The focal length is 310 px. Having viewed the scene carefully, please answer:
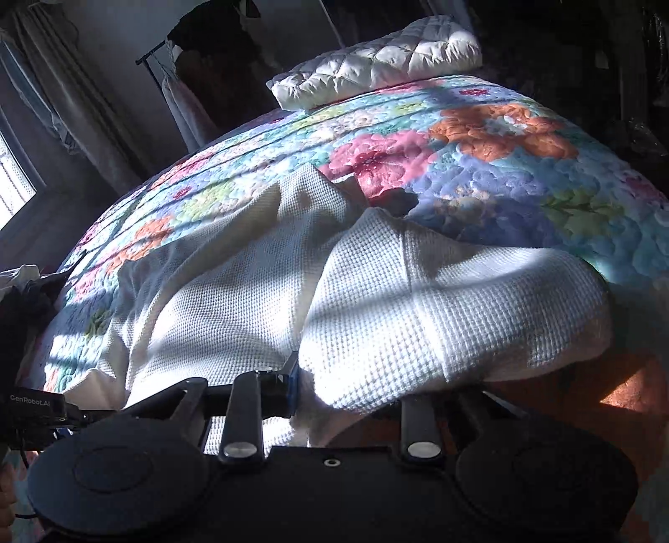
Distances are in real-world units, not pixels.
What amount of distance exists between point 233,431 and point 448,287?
8.5cm

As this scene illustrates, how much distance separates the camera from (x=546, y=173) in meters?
0.21

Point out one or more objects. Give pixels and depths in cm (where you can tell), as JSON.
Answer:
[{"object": "rack", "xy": [145, 58], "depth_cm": 92.0}, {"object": "curtain", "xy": [45, 79]}]

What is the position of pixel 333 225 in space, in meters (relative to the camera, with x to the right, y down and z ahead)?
(0.002, -0.049, 0.234)

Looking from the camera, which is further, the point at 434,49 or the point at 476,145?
the point at 434,49

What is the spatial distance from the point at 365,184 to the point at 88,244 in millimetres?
977

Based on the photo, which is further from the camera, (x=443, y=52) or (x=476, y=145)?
(x=443, y=52)

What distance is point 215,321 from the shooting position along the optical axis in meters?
0.20

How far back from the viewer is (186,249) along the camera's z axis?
0.28 metres

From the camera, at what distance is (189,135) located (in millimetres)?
1121

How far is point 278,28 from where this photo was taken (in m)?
0.90

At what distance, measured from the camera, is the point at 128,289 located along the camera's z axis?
31.9cm

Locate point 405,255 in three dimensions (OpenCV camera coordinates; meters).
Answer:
(0.031, -0.015, 0.130)

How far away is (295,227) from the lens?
24.2 centimetres

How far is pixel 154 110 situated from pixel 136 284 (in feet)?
4.76

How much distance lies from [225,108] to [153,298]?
3.739 feet

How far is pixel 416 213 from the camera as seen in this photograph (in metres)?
0.24

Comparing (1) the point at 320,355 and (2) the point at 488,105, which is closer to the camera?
(1) the point at 320,355
